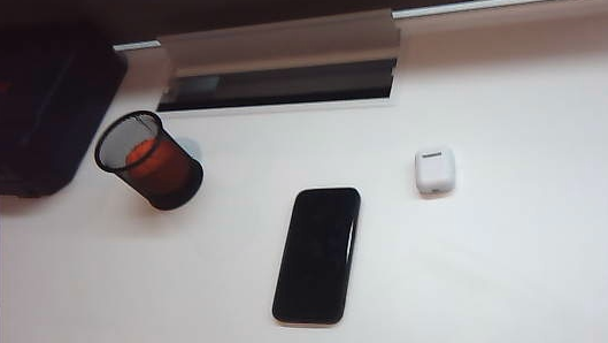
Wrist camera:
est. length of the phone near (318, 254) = 164 mm
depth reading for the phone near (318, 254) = 581 mm
